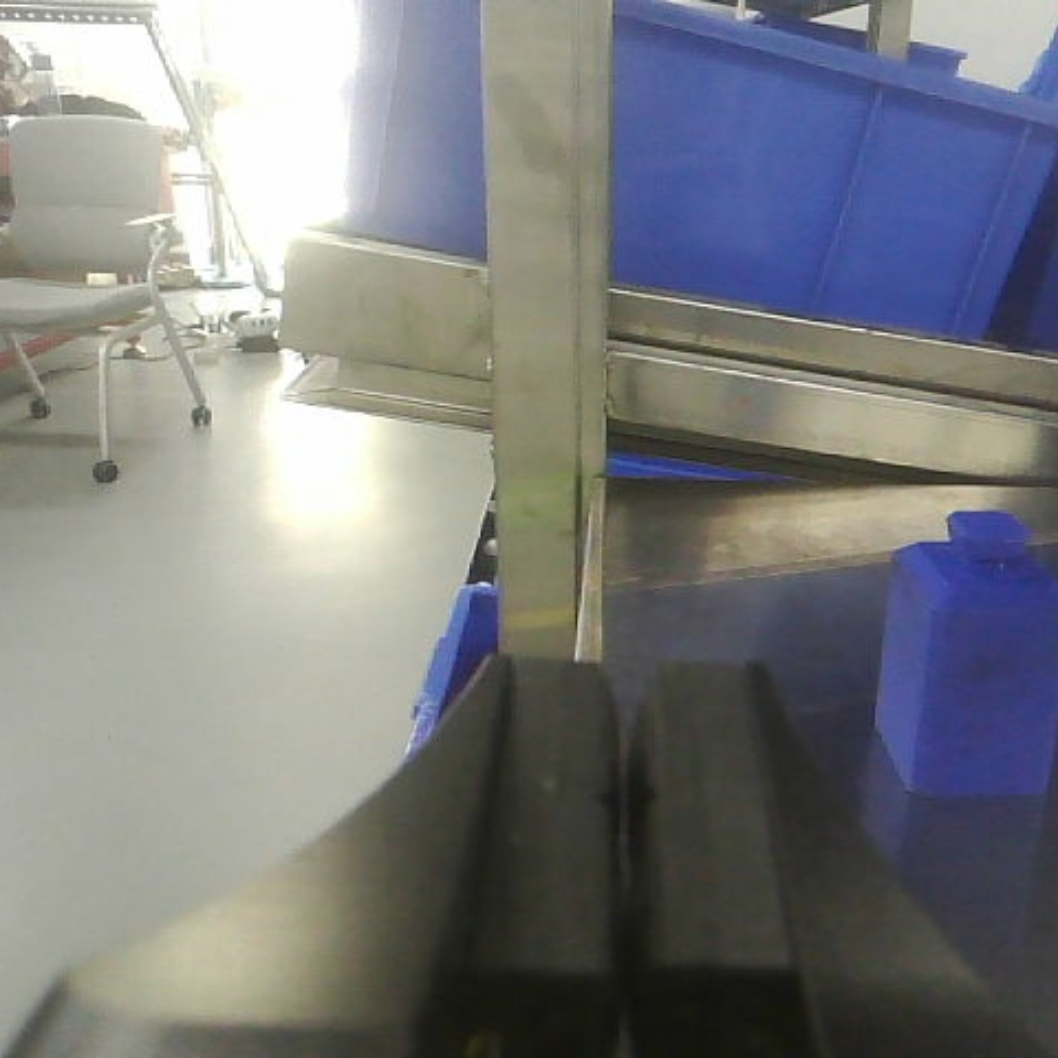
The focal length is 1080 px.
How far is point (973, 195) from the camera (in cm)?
71.0
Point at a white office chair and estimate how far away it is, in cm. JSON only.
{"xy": [67, 243], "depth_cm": 286.0}
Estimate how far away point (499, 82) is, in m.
0.55
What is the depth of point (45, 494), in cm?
264.3
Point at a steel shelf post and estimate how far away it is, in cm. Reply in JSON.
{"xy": [547, 331], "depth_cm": 59.2}
